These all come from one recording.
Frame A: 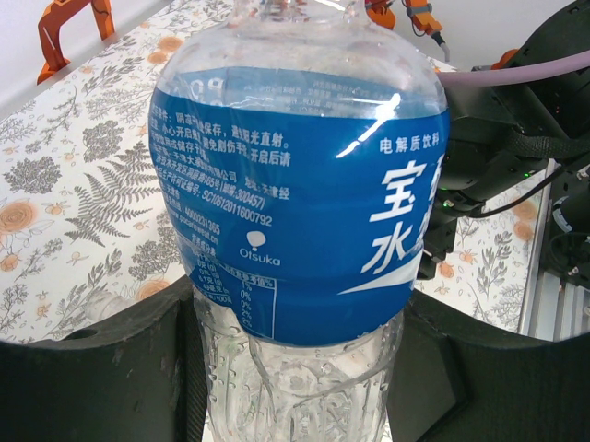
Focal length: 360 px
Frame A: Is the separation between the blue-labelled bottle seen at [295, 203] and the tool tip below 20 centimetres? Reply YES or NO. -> YES
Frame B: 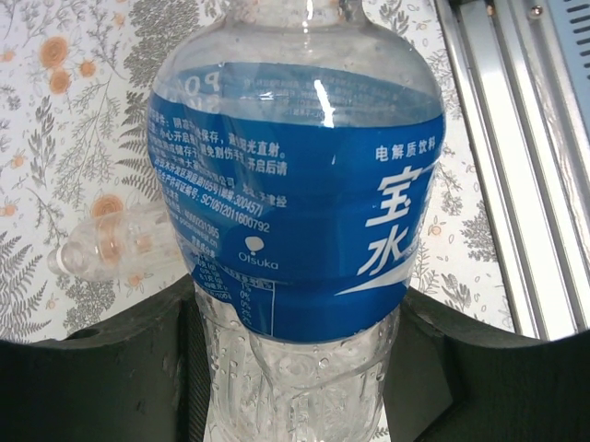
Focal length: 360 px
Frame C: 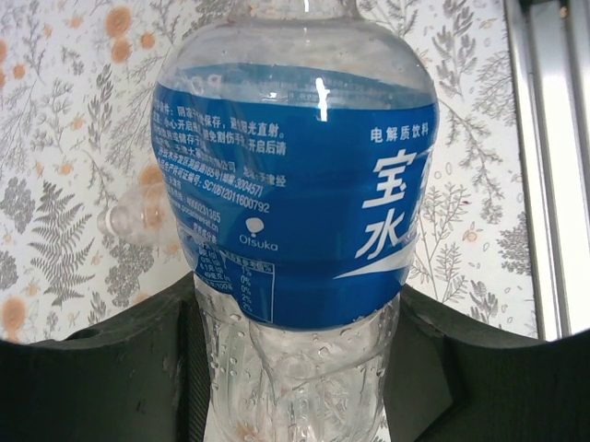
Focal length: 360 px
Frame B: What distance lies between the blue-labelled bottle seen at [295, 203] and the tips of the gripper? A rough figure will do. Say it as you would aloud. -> Nine centimetres
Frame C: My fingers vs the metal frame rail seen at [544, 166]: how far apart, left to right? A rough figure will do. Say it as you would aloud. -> Twenty-one centimetres right
